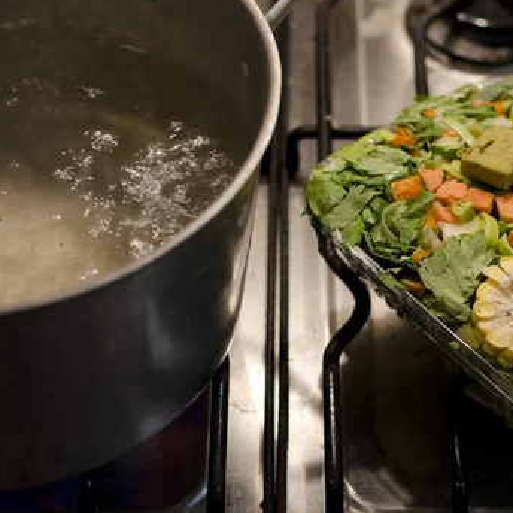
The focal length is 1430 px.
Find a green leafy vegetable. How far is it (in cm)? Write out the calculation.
Location: (457, 270)
Endpoints: (443, 306), (477, 231)
Size in pixels = √((477 − 443)² + (306 − 231)²) = 82 px
Physical size ≈ 3.3 cm
Depth = focal length × physical size / size in pixels = 1430 × 3.3 / 82 = 57.5 cm
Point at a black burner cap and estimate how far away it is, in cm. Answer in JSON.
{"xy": [486, 20], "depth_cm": 75.0}
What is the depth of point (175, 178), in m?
0.643
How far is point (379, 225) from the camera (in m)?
0.597
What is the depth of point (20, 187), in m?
0.659
